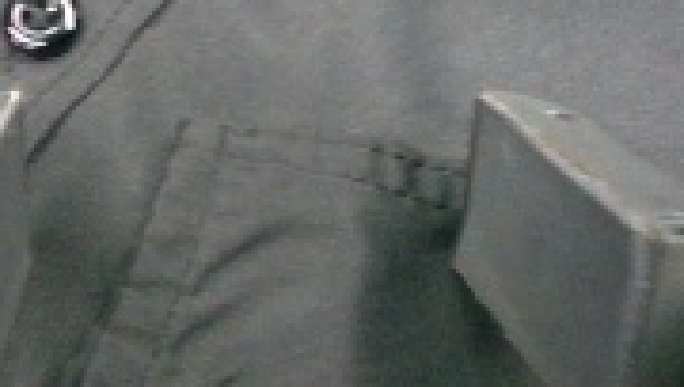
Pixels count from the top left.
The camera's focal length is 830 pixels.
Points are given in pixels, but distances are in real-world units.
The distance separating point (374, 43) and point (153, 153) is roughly 4cm.
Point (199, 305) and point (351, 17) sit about 5cm from each other.
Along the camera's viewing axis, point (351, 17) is 12cm out.
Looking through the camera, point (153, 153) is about 11cm away.
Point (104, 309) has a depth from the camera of 10cm.
